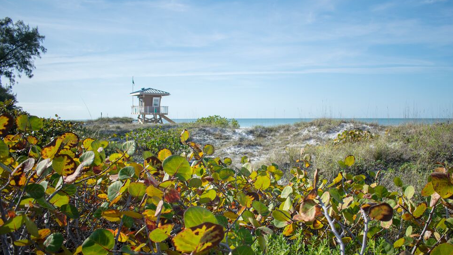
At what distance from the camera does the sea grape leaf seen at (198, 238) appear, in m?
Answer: 0.801 meters
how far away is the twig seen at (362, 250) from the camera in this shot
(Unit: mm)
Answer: 830 millimeters
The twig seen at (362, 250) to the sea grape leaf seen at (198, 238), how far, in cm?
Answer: 40.9 centimeters
